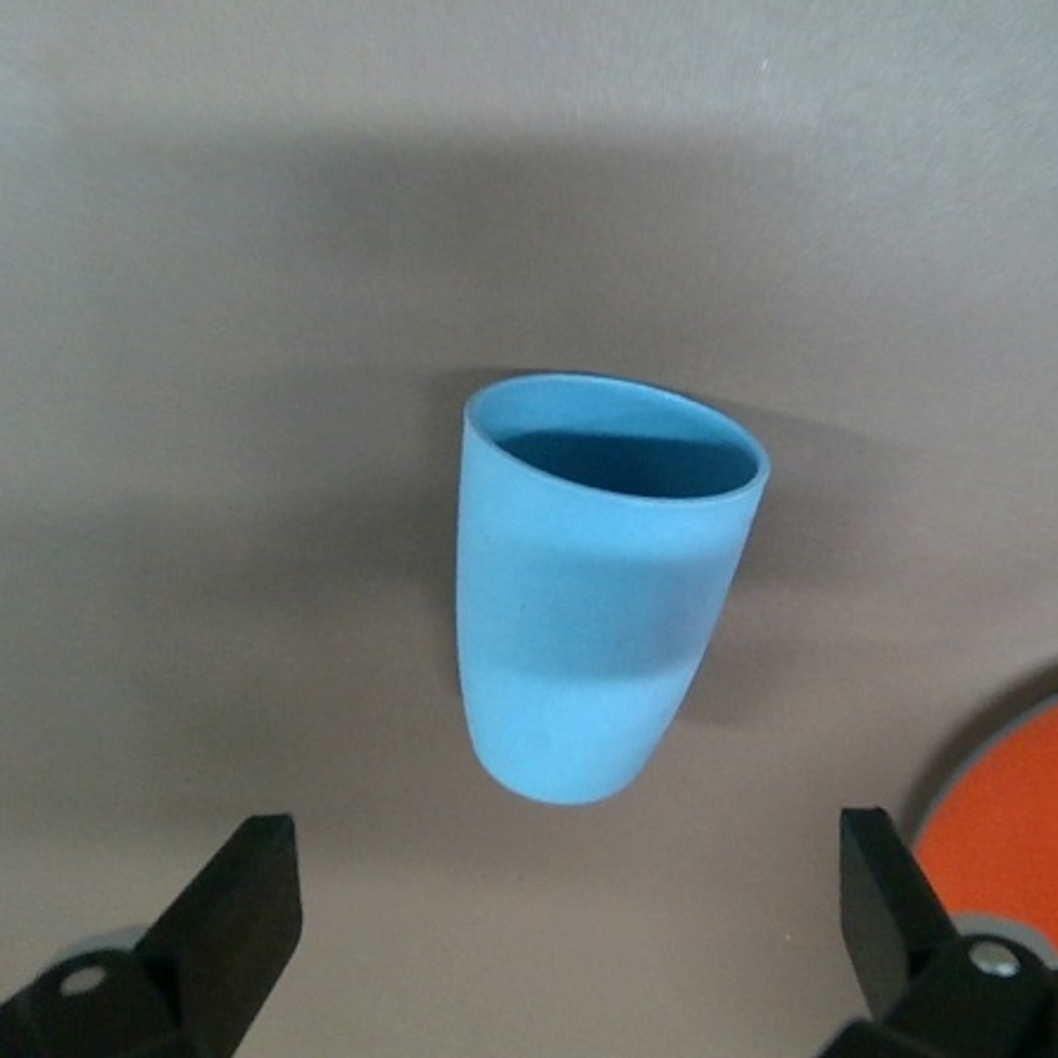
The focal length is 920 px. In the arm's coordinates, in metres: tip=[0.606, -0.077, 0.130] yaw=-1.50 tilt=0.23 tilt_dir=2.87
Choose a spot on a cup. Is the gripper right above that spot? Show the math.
Cup: pixel (616, 545)
Where the gripper would land: (604, 647)
Gap right in the picture ≈ 0.004 m
Gap up in the picture ≈ 0.029 m
Picture right, in the arm's axes = (cos(yaw), sin(yaw)) = (cos(-1.50), sin(-1.50)) = (0.071, -0.997)
Picture up, in the arm's axes = (-sin(yaw), cos(yaw)) = (0.997, 0.071)
Move = gap right × picture right + gap up × picture up = 0.004 × (0.071, -0.997) + 0.029 × (0.997, 0.071) = (0.029, -0.002) m
Target = tip + move = (0.606, -0.077) + (0.029, -0.002) = (0.635, -0.079) m
Distance to move = √(0.029² + (-0.002)²) = 0.029 m
Lined up (within 0.02 m)? 0.029 ≥ 0.02, so no
